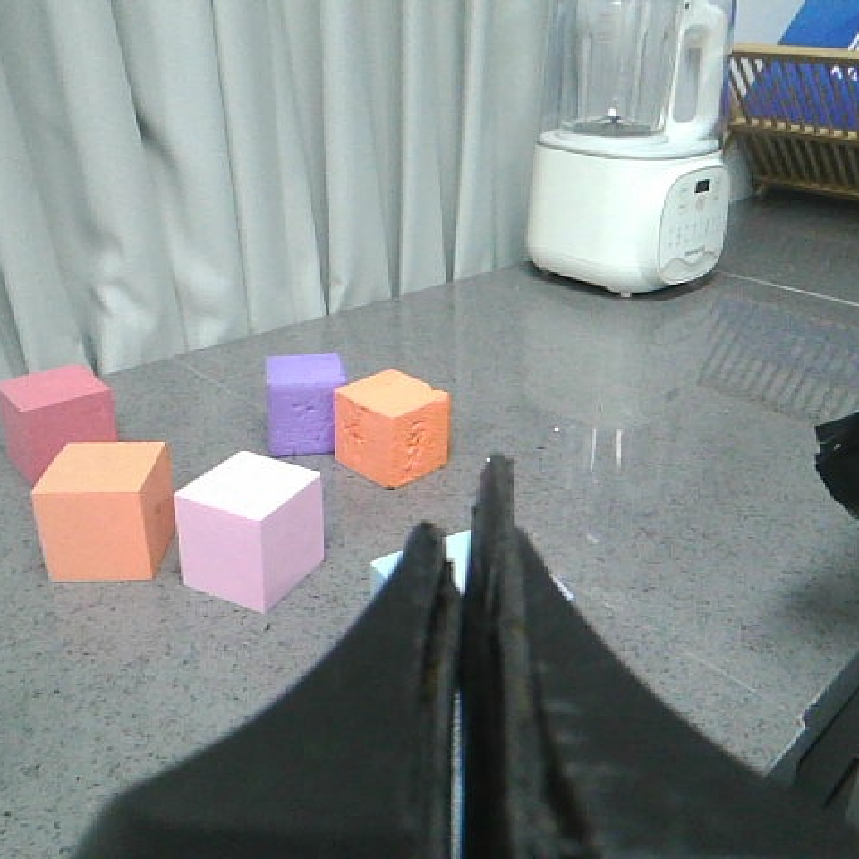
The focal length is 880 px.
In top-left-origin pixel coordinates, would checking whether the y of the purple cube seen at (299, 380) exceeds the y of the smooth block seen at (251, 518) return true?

no

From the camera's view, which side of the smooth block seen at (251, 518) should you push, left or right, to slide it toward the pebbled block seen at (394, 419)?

left

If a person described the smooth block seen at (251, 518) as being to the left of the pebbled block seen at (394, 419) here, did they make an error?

no

